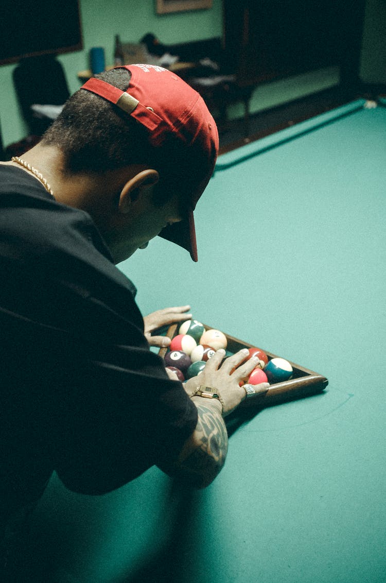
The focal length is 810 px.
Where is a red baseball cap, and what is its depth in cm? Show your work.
Location: (172, 129)
Edge pixels: (142, 64), (196, 260)
Apparent size = sqrt((196 - 142)^2 + (260 - 64)^2) = 203 px
Actual size: about 24.1 cm
Depth = focal length * actual size / apparent size = 810 * 24.1 / 203 = 96.2 cm
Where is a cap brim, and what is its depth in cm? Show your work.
Location: (182, 234)
Edge pixels: (176, 222), (196, 260)
Apparent size = sqrt((196 - 176)^2 + (260 - 222)^2) = 43 px
Actual size: about 5.7 cm
Depth = focal length * actual size / apparent size = 810 * 5.7 / 43 = 107.4 cm
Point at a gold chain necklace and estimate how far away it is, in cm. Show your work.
Location: (34, 172)
Edge pixels: (14, 155), (54, 196)
Apparent size = sqrt((54 - 14)^2 + (196 - 155)^2) = 57 px
Actual size: about 6.5 cm
Depth = focal length * actual size / apparent size = 810 * 6.5 / 57 = 92.4 cm
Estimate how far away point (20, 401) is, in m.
0.86
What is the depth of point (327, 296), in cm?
144.9
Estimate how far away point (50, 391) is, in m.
0.84
